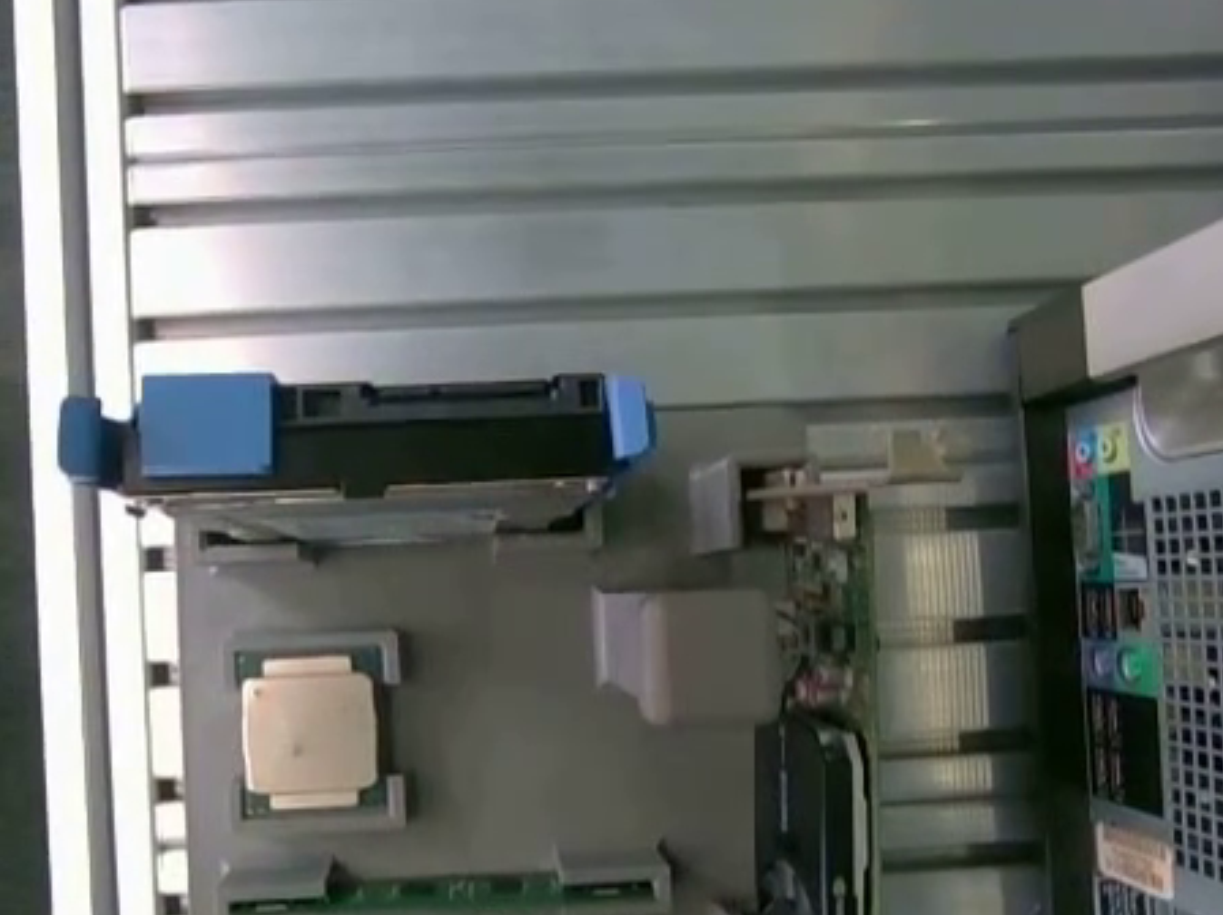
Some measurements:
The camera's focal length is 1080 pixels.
If the image were mirrored left-to-right, which side would the expansion card seen at column 821, row 837 be on relative to the blue caddy, left or right?
Answer: Left.
To reach the expansion card seen at column 821, row 837 starting at the blue caddy, which would be the wrong way to move in the image, right or left?
Answer: Left.
Suppose the image is mirrored so that its left and right trade places. Is the processor chip seen at column 309, row 728 then on the left or right side?
Answer: Right.
Suppose a haze effect is added that grows stronger toward the top of the picture; which of the processor chip seen at column 309, row 728 or the blue caddy looks hazier?
Answer: The blue caddy.
